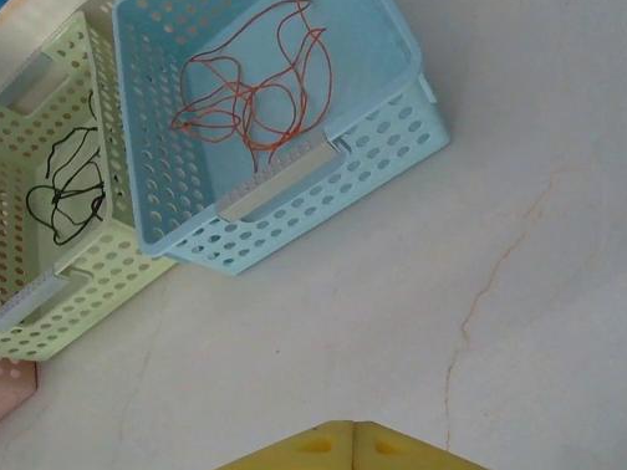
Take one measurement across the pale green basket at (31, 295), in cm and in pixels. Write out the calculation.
Actual size ≈ 31.9 cm
Edge pixels: (62, 26), (62, 347)
Size in pixels = 347 - 26 = 321 px
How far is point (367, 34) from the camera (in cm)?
38.3
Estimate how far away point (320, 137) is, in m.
0.264
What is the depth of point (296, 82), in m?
0.406
